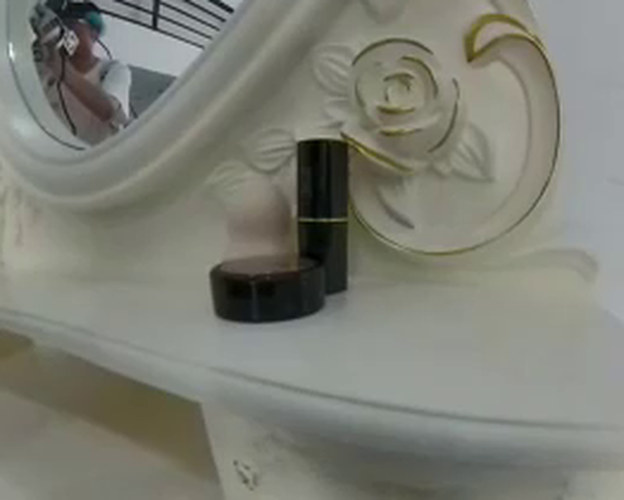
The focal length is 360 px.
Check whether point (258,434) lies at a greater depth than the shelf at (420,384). yes
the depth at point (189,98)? 0.236 m
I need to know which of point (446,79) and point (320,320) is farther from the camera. point (446,79)
